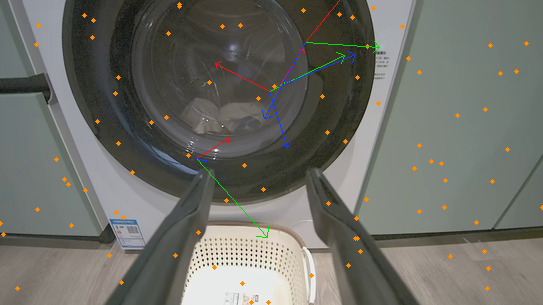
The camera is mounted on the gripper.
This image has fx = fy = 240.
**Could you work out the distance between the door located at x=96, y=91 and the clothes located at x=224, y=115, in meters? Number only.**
0.216

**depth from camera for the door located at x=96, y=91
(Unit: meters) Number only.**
0.360

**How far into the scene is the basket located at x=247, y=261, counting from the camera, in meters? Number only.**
0.614

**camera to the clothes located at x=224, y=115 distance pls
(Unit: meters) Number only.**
0.458

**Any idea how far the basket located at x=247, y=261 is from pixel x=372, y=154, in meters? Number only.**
0.400

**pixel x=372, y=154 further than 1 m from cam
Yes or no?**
no

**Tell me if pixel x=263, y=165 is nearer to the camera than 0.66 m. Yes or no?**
yes

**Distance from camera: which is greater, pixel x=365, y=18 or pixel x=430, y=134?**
pixel x=430, y=134

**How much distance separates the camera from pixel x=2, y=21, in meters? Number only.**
0.316

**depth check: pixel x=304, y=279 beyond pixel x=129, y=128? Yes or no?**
yes

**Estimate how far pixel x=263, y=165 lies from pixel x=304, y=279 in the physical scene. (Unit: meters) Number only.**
0.240

